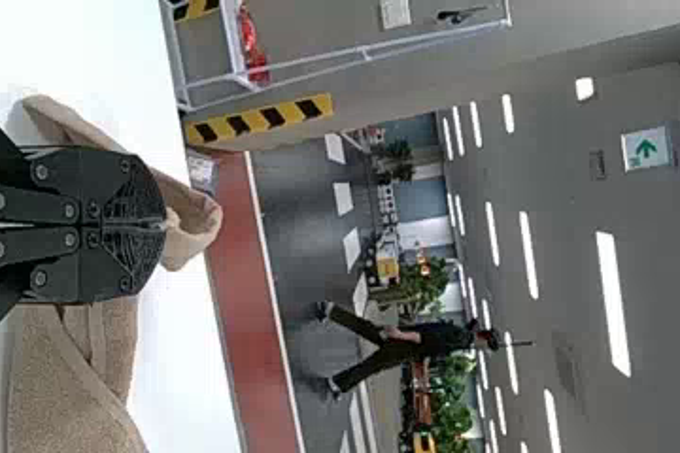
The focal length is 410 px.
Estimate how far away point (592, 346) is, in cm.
413.8
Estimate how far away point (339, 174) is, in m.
7.370
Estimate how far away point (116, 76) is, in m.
0.426
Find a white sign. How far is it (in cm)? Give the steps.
Location: (645, 144)
Edges: (644, 131), (650, 167)
Apparent span = √((650 − 644)² + (167 − 131)²) = 36 px
Actual span ≈ 21.7 cm
Depth = focal length × actual span ÷ apparent span = 410 × 21.7 ÷ 36 = 247.1 cm
